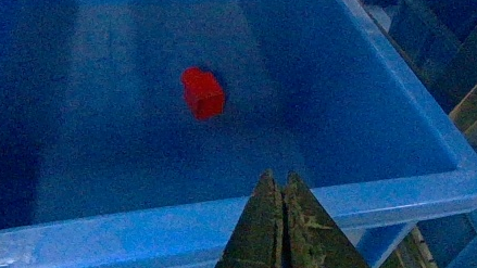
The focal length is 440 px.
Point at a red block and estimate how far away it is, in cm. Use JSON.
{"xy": [204, 97], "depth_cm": 45.2}
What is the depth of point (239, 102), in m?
0.505
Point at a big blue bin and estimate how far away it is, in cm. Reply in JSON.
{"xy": [48, 25], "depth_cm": 57.3}
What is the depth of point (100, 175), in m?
0.418
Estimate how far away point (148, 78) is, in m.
0.521
